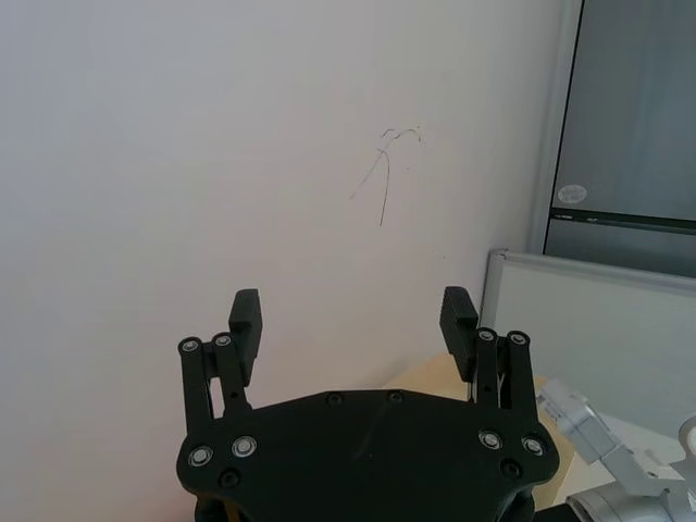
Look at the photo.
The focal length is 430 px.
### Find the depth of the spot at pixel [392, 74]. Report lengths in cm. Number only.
57.6

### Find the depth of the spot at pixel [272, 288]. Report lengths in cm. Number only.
49.1

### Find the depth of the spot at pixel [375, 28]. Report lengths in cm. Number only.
53.2

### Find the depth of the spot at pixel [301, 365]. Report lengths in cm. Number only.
55.5

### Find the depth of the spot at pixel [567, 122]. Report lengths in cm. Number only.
115.9

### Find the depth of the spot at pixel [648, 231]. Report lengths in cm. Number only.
109.4

